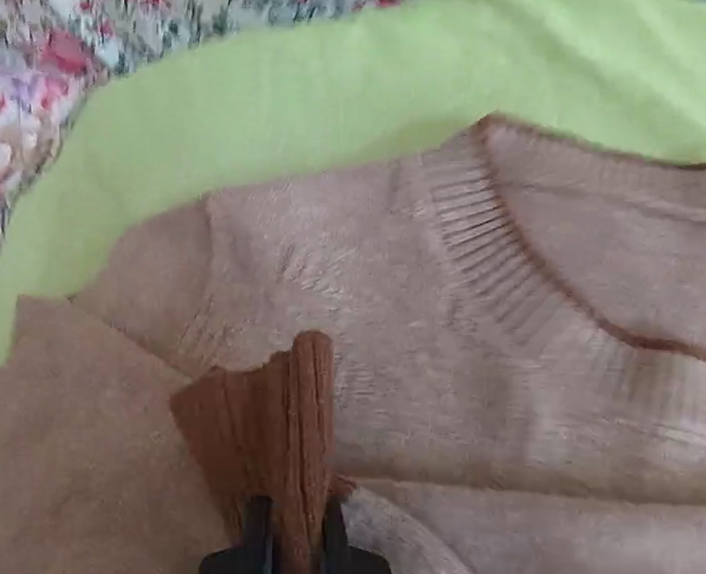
The surface at (440, 401) lies at roughly 15.3 cm from the camera.
The surface at (594, 435) lies at roughly 13.2 cm from the camera.
Comparing the surface at (581, 472) and the surface at (623, 58), the smaller distance from the camera belongs to the surface at (581, 472).
